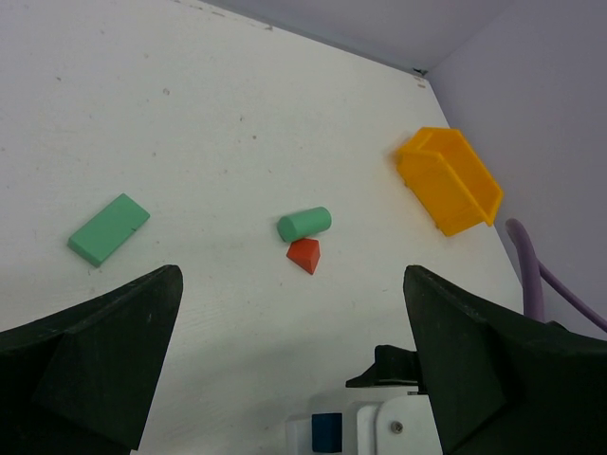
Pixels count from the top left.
Question: If a cursor that belongs on the flat mint green block located at (110, 228) sat on the mint green cylinder located at (304, 224) instead, which way would it be off, left or right?
Answer: Right.

Question: Trimming the picture from its right side, which would disappear sooner: the flat mint green block located at (110, 228) or the mint green cylinder located at (304, 224)?
Answer: The mint green cylinder.

